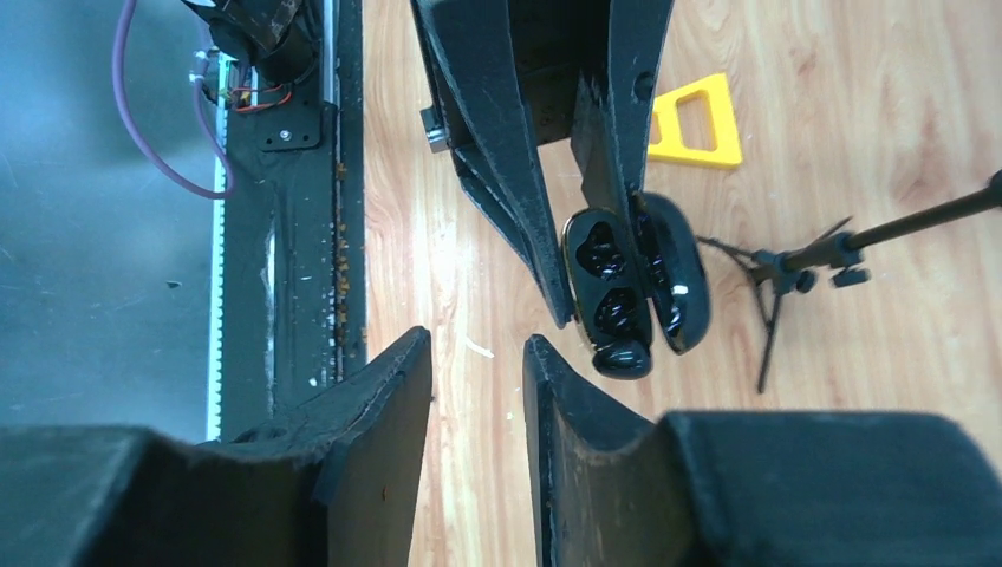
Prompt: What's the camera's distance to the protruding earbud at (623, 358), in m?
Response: Estimated at 0.161 meters.

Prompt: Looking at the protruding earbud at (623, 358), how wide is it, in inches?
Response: It's about 0.5 inches across.

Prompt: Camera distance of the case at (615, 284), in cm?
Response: It's roughly 16.6 centimeters from the lens.

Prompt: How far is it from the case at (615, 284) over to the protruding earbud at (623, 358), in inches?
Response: ~0.9 inches

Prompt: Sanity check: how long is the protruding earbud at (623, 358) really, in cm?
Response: It measures roughly 1.8 centimeters.

